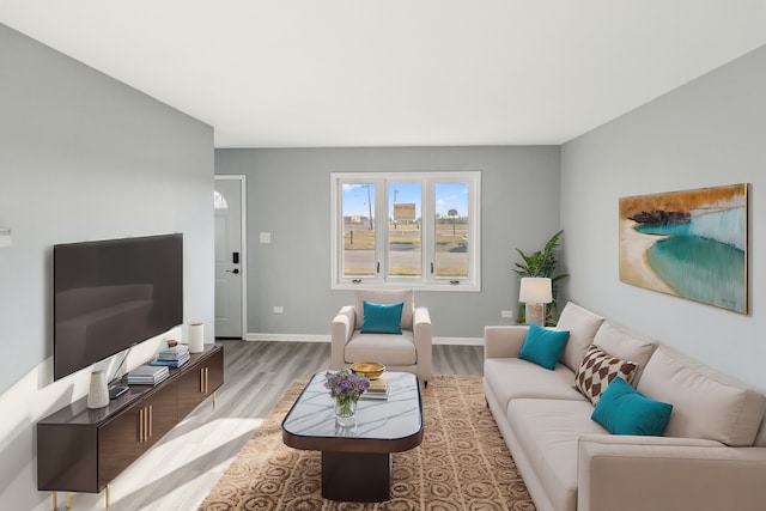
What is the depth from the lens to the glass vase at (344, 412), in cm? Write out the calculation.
Opposite edges: (346, 401), (346, 427)
True span across the line of sight ~ 15.1 cm
Span in pixels = 427 - 401 = 26 px
Focal length ~ 480 px
Depth = focal length * true span / span in pixels = 480 * 15.1 / 26 = 278.8 cm
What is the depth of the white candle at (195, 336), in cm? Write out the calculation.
Opposite edges: (196, 322), (196, 353)
True span across the line of sight ~ 26.2 cm
Span in pixels = 353 - 322 = 31 px
Depth = focal length * true span / span in pixels = 480 * 26.2 / 31 = 405.7 cm
